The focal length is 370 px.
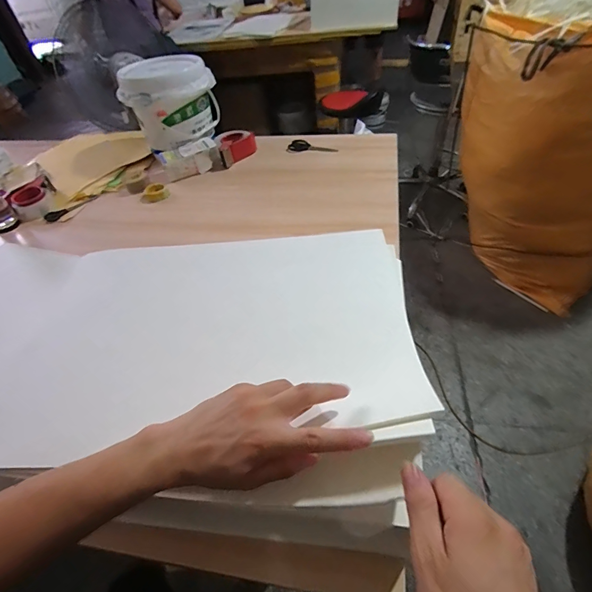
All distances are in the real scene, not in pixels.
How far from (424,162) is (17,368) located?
2.63 m

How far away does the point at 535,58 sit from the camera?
1.08 m

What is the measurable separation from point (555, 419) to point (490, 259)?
0.77 m

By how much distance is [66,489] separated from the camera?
0.31 metres

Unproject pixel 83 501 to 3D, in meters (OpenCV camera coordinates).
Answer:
(-0.178, 0.172, 0.306)

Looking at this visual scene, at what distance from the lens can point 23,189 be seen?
104.7 centimetres

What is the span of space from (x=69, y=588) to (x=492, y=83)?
1.76m

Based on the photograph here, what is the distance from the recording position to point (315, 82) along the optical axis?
254.9 cm

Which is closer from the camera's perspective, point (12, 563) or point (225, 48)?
point (12, 563)

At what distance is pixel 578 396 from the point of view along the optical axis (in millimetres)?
1304

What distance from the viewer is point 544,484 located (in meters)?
1.16

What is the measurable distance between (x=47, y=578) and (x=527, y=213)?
1.80 meters

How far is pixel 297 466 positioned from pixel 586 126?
4.951 ft

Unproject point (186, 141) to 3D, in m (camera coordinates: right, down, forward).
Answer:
(-0.342, -0.484, 1.143)

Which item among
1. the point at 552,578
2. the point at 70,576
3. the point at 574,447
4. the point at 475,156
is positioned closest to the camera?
the point at 70,576

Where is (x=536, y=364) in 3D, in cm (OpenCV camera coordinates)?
(94.3, 26.9, 143.0)

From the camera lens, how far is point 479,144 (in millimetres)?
1517

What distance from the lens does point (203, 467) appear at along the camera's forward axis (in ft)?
1.02

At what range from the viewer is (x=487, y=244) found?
1.72m

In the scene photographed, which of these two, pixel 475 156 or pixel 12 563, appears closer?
pixel 12 563

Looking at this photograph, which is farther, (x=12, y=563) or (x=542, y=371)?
(x=542, y=371)

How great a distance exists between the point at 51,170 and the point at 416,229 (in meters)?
1.76

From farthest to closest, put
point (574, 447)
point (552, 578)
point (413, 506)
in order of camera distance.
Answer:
point (574, 447), point (552, 578), point (413, 506)
